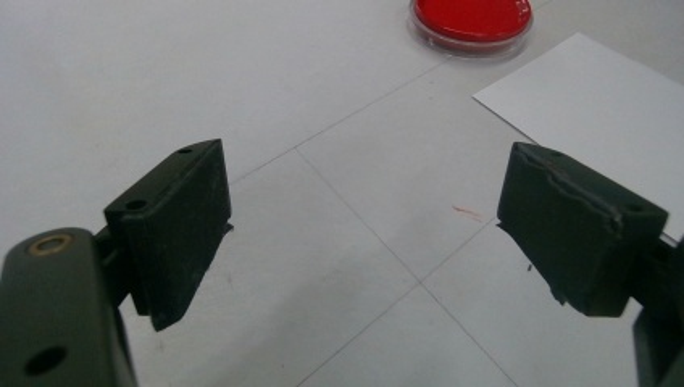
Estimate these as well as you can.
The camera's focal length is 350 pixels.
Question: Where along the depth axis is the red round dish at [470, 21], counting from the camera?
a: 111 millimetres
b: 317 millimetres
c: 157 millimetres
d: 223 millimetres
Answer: d

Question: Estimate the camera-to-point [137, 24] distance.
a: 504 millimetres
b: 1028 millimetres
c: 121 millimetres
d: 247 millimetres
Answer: d

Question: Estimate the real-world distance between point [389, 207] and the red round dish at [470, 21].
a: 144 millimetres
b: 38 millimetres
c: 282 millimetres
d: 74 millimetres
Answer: a

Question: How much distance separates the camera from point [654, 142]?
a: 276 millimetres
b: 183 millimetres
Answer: b

